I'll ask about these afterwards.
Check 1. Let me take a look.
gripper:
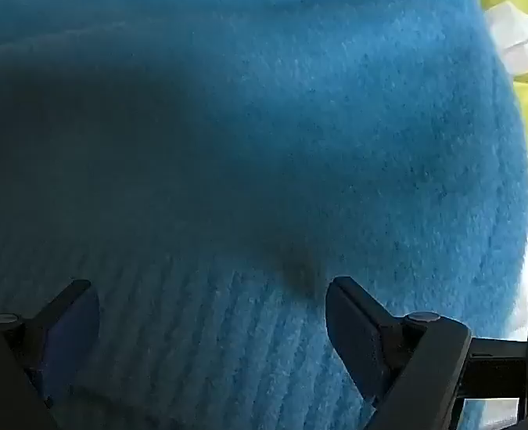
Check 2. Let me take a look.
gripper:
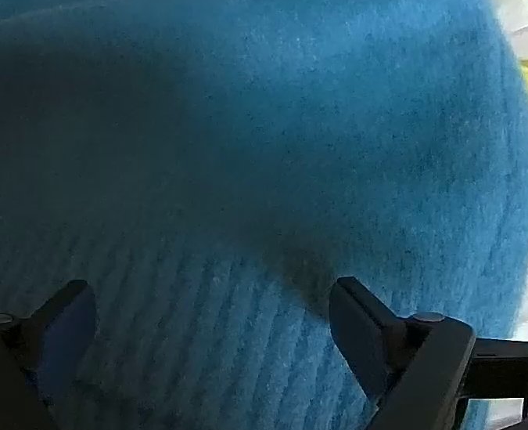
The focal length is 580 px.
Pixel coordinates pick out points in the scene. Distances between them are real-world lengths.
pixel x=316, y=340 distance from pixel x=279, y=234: 4 centimeters.
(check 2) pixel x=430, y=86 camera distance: 22 centimeters.
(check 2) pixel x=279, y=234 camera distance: 18 centimeters.
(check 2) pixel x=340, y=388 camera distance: 16 centimeters.
